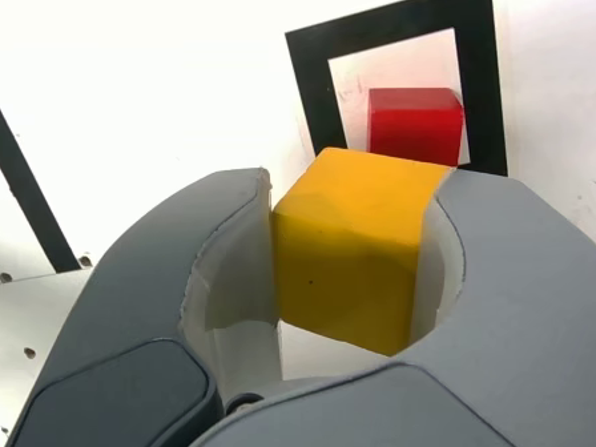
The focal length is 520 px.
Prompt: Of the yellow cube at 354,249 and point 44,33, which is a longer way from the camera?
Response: Point 44,33.

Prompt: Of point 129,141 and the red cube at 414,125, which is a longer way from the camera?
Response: Point 129,141.

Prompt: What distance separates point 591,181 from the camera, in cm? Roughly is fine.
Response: 28 cm.

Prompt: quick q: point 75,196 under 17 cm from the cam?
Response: No.

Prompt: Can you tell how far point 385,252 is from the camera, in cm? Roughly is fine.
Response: 11 cm.

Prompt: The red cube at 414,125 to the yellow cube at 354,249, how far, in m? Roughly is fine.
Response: 0.13 m.

